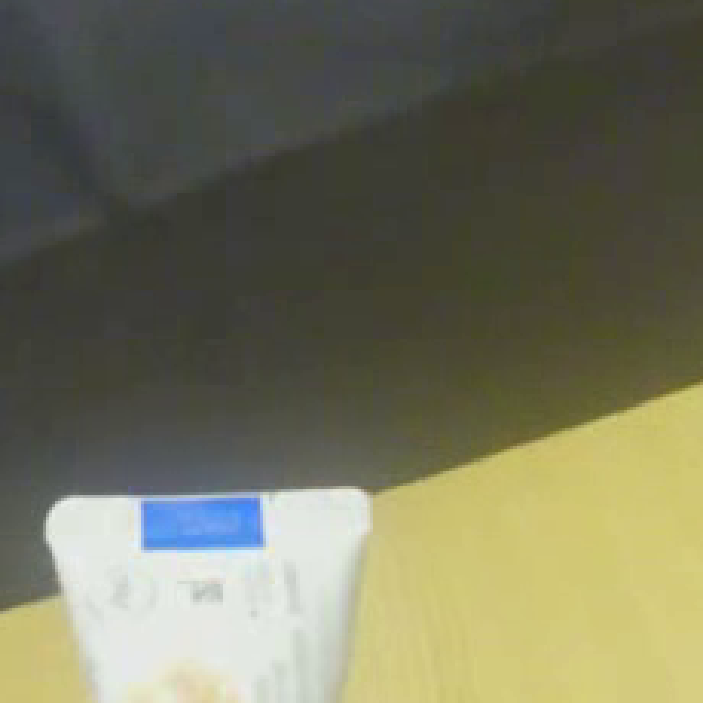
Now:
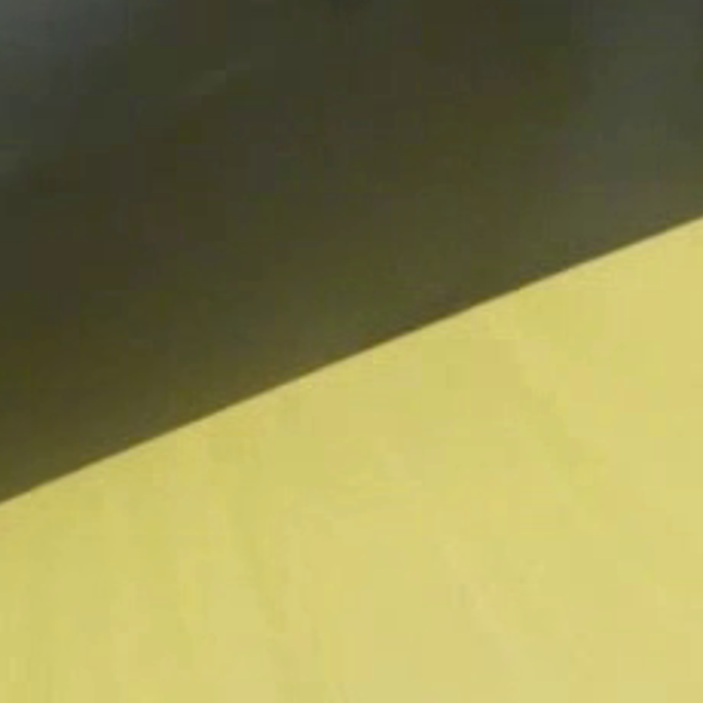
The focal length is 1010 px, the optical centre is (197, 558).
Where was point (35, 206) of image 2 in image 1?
[448, 136]
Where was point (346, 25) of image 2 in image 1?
out of view
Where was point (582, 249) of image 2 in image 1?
out of view
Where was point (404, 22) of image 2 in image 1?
out of view
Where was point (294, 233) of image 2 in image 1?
out of view
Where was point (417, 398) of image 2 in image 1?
out of view
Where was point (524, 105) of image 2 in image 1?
out of view
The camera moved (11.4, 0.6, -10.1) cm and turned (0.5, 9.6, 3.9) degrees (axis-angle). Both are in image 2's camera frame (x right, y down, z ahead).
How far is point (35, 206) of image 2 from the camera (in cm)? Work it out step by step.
Same point in image 1: (448, 136)
Lens distortion: too large to triangulate
Depth ~ 51.0 cm
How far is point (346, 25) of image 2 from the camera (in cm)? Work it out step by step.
Same point in image 1: out of view, so can't triangulate
Depth ~ 44.8 cm
